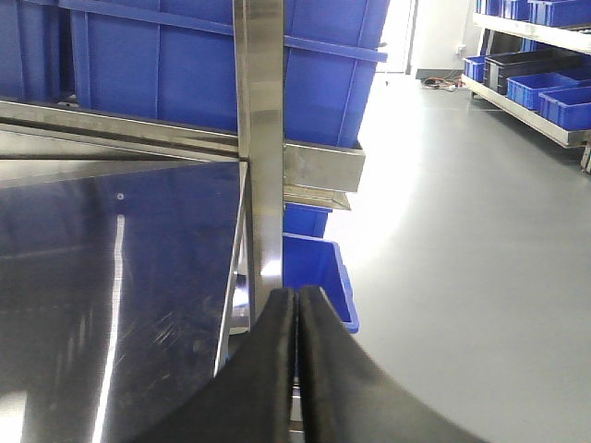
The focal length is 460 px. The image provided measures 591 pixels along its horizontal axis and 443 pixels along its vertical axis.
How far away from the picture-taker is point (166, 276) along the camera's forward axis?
1.329ft

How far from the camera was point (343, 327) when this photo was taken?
0.308ft

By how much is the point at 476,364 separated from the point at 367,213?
1.012 m

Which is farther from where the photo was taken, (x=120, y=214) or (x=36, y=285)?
(x=120, y=214)

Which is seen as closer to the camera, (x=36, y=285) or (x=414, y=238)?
(x=36, y=285)

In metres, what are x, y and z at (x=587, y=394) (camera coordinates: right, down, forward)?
(0.815, 0.526, 1.282)

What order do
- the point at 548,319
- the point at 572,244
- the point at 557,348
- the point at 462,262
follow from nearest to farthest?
the point at 557,348 → the point at 548,319 → the point at 462,262 → the point at 572,244

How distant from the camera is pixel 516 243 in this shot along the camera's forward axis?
2.035m

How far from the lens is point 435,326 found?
1.524 m

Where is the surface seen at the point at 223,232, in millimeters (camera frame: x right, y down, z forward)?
(-75, 27, 478)

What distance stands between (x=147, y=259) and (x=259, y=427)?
392mm

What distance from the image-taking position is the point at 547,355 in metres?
1.413

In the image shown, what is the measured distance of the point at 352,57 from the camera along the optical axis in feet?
2.253

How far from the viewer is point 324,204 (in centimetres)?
78.3

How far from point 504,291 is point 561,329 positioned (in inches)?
9.14

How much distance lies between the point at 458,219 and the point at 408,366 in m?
1.069

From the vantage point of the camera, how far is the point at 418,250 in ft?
6.426

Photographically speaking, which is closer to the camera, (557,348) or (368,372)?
(368,372)

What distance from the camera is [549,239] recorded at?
2064 millimetres

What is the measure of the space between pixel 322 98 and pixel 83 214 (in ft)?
1.294

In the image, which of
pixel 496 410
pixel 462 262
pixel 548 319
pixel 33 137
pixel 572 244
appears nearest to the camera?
pixel 33 137

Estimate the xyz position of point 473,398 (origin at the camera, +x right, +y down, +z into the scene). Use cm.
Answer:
(48.6, 52.5, 125.9)

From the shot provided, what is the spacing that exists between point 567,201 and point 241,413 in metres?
2.761
